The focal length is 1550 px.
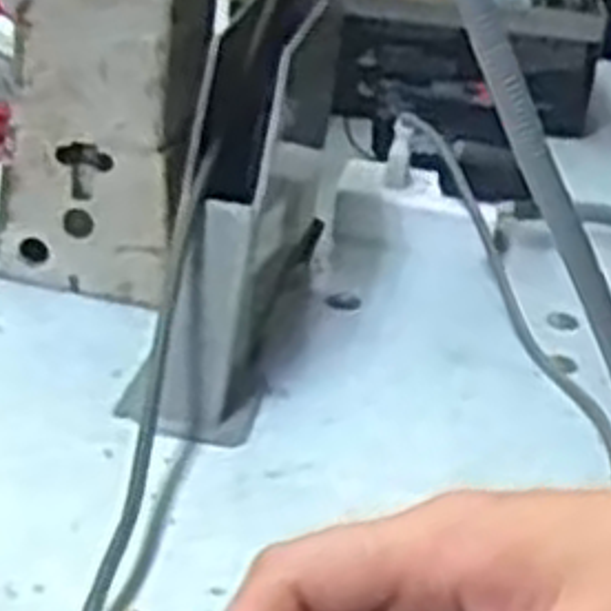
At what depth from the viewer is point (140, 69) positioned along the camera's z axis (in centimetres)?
94.5

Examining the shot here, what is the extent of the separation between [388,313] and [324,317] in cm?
4.4

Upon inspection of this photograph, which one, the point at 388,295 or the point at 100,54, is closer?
the point at 100,54

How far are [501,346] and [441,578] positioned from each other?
68.9cm

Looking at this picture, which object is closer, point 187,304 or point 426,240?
point 187,304

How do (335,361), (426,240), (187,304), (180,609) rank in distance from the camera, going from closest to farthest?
(180,609) → (187,304) → (335,361) → (426,240)

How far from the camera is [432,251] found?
110.8cm

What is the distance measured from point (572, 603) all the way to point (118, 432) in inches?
22.69

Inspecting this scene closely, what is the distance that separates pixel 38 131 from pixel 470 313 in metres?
0.301

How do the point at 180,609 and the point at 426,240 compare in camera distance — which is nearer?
the point at 180,609

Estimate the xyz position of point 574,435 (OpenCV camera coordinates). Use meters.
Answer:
(0.162, 0.077, 0.927)

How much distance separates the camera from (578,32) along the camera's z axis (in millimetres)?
1368

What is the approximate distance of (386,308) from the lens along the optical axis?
3.437 feet

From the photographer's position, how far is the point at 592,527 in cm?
32.2

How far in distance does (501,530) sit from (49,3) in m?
0.687

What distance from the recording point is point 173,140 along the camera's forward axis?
99.3cm

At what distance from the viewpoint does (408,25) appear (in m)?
1.347

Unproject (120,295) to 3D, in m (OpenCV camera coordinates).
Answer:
(-0.119, -0.006, 1.019)

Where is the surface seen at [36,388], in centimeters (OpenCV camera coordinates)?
(-15.5, 4.8, 90.5)

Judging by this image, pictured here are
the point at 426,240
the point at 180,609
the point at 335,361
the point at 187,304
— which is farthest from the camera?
the point at 426,240

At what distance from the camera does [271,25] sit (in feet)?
3.222

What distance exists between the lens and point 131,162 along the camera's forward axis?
0.978 m

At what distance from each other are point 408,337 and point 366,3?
1.286ft
